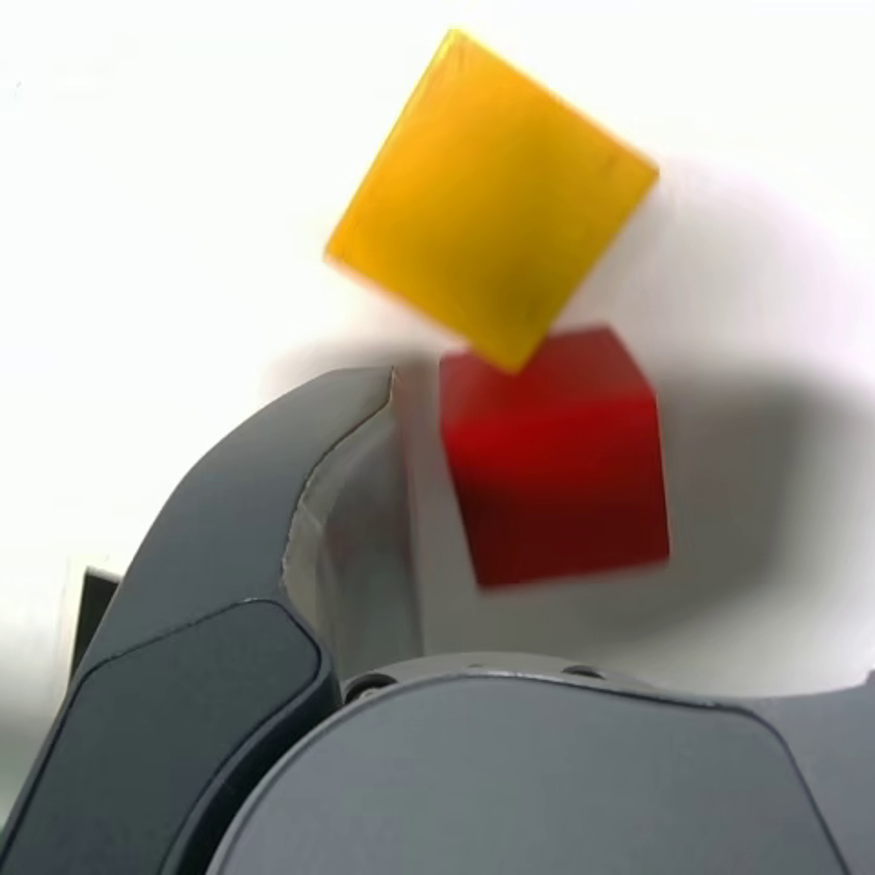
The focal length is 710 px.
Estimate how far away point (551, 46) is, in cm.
13.8
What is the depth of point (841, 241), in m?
0.15
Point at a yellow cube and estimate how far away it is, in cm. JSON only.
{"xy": [489, 199], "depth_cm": 11.1}
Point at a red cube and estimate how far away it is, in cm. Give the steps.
Position in the image: (553, 478)
Edges: (453, 476), (661, 439)
Size in the image = sqrt((661 - 453)**2 + (476 - 439)**2) = 211 px
Physical size ~ 3.8 cm
Distance from the camera = focal length * physical size / size in the image = 710 * 3.8 / 211 = 12.8 cm
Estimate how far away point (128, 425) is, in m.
0.18
